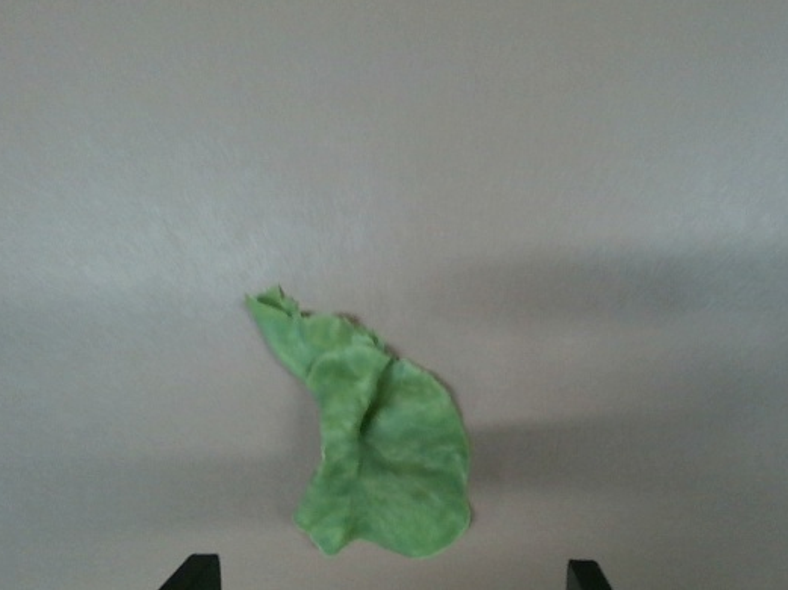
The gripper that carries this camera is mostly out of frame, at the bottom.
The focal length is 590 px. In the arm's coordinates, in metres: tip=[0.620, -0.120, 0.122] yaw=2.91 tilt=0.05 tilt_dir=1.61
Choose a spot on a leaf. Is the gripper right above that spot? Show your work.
Leaf: pixel (381, 445)
Spot straight below the gripper: (406, 467)
Offset right in the image ~ -0.011 m
Offset up in the image ~ 0.010 m
Image right, in the arm's axes = (cos(yaw), sin(yaw)) = (cos(2.91), sin(2.91)) = (-0.973, 0.230)
Image up, in the arm's axes = (-sin(yaw), cos(yaw)) = (-0.230, -0.973)
Move = offset right * image right + offset up * image up = -0.011 * (-0.973, 0.230) + 0.010 * (-0.230, -0.973) = (0.008, -0.012) m
Goal = tip + move = (0.620, -0.120) + (0.008, -0.012) = (0.628, -0.132) m
Distance to move = sqrt(0.008**2 + (-0.012)**2) = 0.014 m
Lined up (within 0.02 m)? 0.014 < 0.02, so yes
